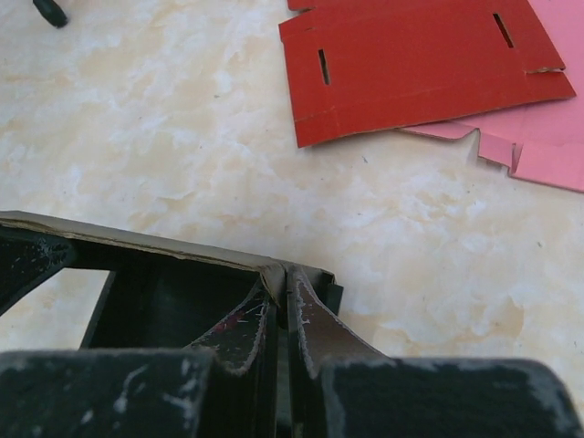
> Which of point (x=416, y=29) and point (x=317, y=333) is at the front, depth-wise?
point (x=317, y=333)
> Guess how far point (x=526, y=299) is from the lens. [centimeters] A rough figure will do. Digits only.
21
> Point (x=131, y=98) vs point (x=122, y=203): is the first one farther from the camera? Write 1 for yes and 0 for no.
1
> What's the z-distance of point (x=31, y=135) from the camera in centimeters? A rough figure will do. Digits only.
33
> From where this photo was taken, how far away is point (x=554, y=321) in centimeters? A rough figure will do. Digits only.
20
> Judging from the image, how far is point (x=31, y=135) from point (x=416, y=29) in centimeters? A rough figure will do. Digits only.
32
